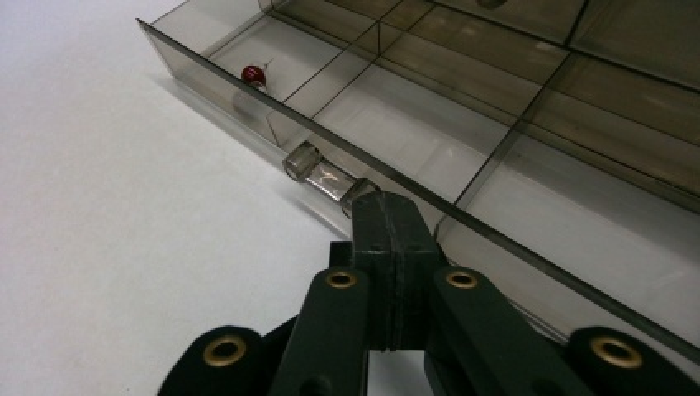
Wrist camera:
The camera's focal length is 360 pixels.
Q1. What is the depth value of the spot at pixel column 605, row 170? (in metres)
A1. 0.125m

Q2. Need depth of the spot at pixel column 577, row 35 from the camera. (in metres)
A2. 0.104m

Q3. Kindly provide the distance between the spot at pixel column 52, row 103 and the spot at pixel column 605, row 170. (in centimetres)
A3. 24.1cm

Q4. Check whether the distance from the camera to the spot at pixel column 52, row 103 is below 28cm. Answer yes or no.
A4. Yes

